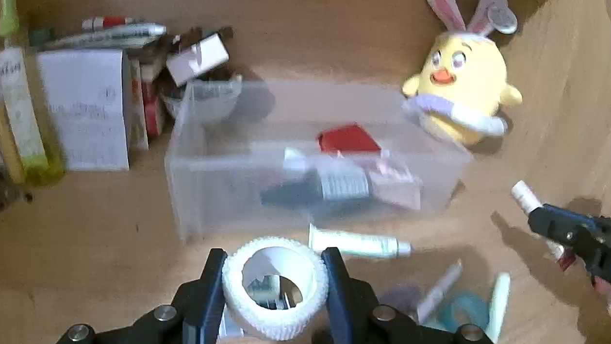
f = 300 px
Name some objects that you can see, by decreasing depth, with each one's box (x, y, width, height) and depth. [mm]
clear plastic bin: [165, 79, 306, 161]; 340 mm
red object: [317, 123, 63, 31]; 333 mm
small white box: [166, 34, 64, 52]; 329 mm
red object: [141, 81, 24, 57]; 326 mm
white tube: [308, 224, 104, 34]; 227 mm
teal tape roll: [438, 292, 52, 40]; 175 mm
white tube: [485, 273, 26, 71]; 174 mm

